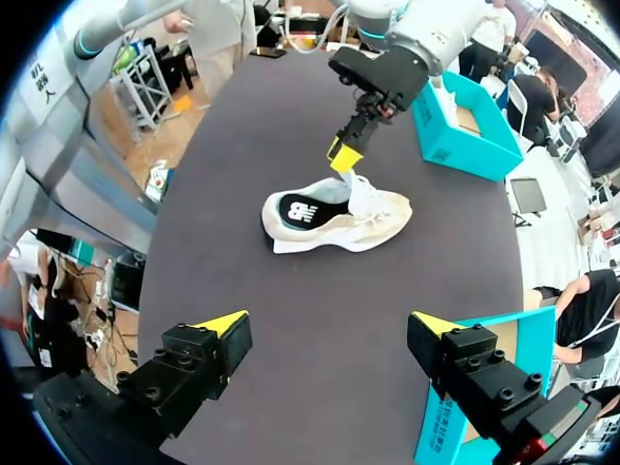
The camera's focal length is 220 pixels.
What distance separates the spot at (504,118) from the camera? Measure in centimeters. 43.5
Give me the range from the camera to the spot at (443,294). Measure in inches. 15.7
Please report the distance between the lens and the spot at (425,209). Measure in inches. 18.3
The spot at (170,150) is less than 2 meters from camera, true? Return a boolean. true
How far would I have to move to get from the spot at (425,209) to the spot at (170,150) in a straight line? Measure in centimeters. 183.5
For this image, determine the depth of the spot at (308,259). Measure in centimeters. 42.2
